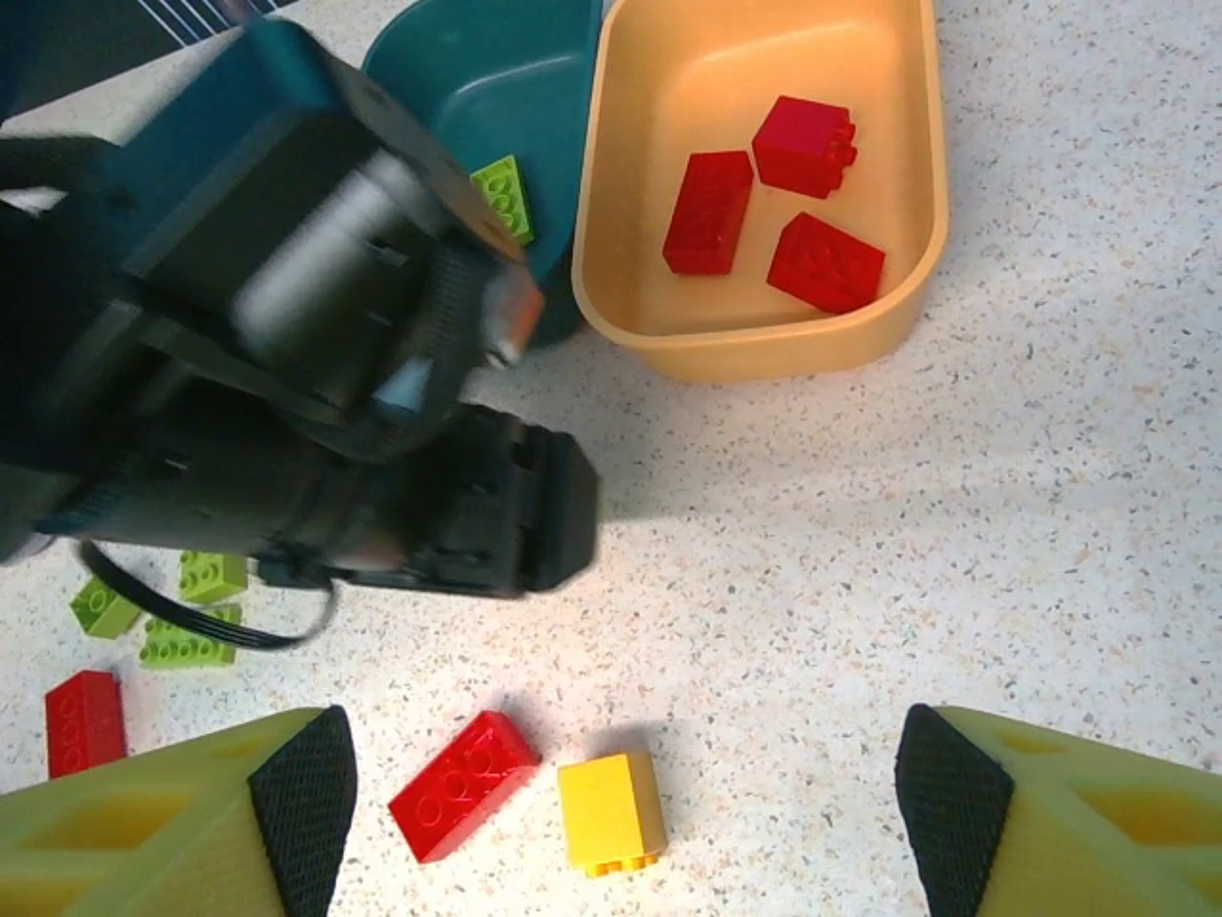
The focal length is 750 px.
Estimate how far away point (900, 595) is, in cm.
31.5
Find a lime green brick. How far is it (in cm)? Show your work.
Pixel: (104, 612)
Endpoints: (77, 596), (127, 631)
Span in pixels = √((127 - 77)² + (631 - 596)²) = 61 px
True span ≈ 3.9 cm
Depth = focal length · true span / span in pixels = 750 · 3.9 / 61 = 48.0 cm
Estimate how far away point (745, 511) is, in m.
0.351
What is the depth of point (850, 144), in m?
0.374
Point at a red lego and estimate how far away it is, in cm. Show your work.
Pixel: (464, 784)
Endpoints: (408, 841), (517, 732)
Span in pixels = √((517 - 408)² + (841 - 732)²) = 154 px
True span ≈ 6.7 cm
Depth = focal length · true span / span in pixels = 750 · 6.7 / 154 = 32.6 cm
